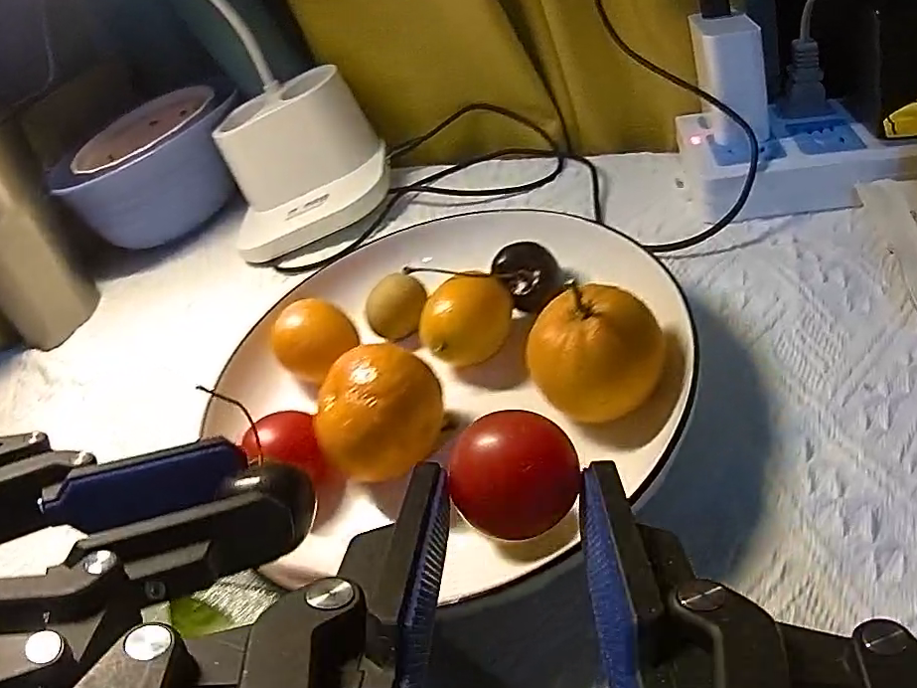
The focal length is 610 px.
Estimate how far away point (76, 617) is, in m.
0.085
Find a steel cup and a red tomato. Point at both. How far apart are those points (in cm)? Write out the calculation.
Steel cup: at (4, 245), depth ~ 28.0 cm
Red tomato: at (515, 482), depth ~ 11.4 cm
Gap in the image plane ~ 32.3 cm
Depth gap = 28.0 - 11.4 = 16.6 cm
Straight-line distance = sqrt(gap in the image plane**2 + depth gap**2) = sqrt(32.3**2 + 16.6**2) = 36.3 cm
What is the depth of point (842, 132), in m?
0.256
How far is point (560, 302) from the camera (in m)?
0.191
